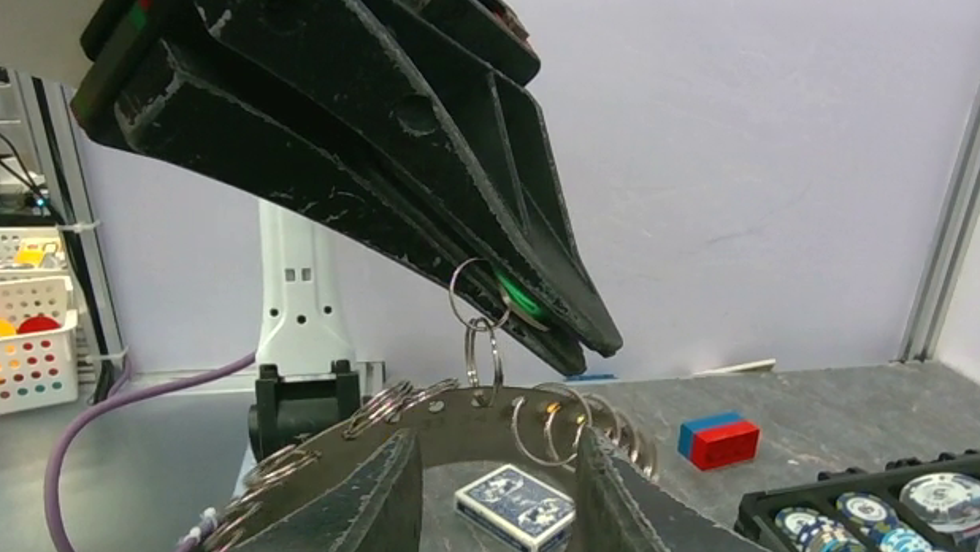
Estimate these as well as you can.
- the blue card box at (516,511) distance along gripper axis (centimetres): 17.3
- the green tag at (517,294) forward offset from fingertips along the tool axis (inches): 1.5
